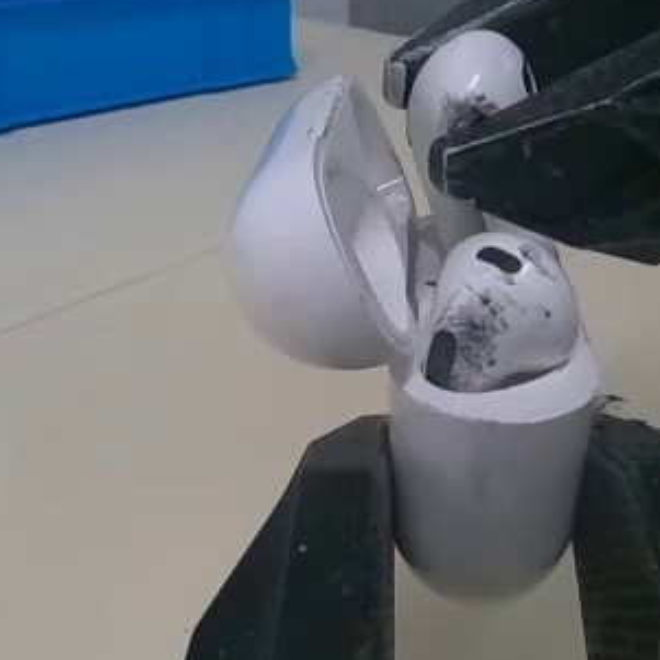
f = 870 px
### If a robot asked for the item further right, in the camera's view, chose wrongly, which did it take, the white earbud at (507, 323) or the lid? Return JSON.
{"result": "the lid"}

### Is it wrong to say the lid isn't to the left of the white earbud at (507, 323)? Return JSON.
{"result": "yes"}

